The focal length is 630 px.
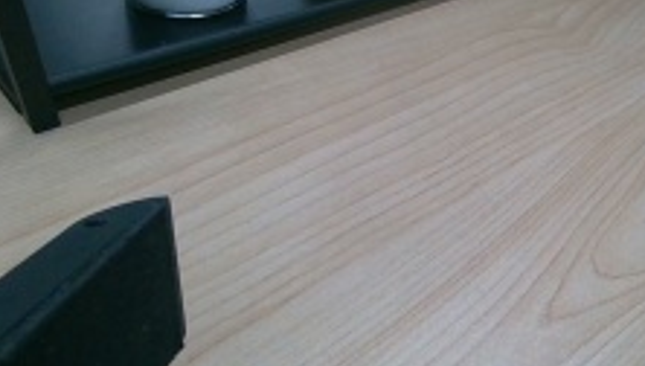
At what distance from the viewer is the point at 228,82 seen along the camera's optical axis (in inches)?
11.77

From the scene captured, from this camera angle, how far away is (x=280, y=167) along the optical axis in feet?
0.82

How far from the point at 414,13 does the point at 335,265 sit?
0.20m

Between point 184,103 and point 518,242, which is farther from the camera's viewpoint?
point 184,103

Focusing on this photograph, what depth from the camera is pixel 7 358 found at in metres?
0.06

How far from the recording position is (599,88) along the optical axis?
0.993 feet

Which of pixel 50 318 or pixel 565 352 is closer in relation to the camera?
pixel 50 318

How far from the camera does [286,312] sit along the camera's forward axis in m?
0.20

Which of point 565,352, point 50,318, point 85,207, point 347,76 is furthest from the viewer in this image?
point 347,76

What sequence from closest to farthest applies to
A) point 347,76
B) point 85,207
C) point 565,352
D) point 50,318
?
point 50,318
point 565,352
point 85,207
point 347,76

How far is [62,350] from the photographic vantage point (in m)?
0.07

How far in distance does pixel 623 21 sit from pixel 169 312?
14.34 inches

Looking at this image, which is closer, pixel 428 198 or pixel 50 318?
pixel 50 318

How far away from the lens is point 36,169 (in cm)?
25.0

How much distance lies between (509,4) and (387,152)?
0.18 metres

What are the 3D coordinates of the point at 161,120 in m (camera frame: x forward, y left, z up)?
(0.274, 0.066, 0.026)

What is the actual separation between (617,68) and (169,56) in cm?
22.7

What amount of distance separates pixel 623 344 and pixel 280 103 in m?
0.17

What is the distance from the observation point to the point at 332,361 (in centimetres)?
18.3

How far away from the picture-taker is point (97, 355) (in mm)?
75

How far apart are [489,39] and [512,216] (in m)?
0.15

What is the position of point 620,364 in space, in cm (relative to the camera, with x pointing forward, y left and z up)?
(17.9, -8.9, -5.5)

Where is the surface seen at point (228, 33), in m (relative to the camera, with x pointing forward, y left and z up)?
(0.308, 0.043, 0.071)
